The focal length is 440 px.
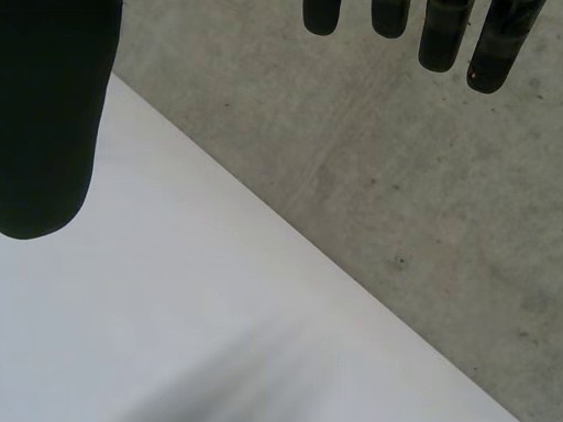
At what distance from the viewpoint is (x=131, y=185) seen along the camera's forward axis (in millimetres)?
605

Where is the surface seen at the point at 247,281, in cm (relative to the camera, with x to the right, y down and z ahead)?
(-4.2, 9.0, 56.1)

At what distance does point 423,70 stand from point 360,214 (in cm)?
24.7

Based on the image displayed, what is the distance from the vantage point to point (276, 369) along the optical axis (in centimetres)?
45.6

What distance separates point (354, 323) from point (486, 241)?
229 mm

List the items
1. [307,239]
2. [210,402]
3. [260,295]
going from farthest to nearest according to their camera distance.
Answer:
1. [307,239]
2. [260,295]
3. [210,402]

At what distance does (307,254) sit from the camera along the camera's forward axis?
71.0 centimetres

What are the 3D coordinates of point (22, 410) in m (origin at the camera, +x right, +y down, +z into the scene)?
(-0.172, 0.132, 0.302)

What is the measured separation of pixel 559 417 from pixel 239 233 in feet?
1.749

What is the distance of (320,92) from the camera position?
71.7 centimetres

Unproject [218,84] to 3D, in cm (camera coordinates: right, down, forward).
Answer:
(-11.8, -23.9, 81.0)

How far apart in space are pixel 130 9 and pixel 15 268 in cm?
68.9

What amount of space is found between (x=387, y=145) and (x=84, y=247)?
17.83 inches

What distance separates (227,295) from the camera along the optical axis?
0.516 metres

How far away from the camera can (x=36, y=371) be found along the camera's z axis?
0.328m

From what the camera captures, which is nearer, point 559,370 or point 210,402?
point 210,402

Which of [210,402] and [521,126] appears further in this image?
[521,126]

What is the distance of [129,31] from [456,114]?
0.682 metres

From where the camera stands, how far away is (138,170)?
2.118 feet

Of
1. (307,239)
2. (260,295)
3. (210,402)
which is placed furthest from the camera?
(307,239)

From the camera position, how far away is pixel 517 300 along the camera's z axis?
0.617 metres

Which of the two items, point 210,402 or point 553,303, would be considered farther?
point 553,303

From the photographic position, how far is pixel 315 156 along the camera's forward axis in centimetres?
73.7
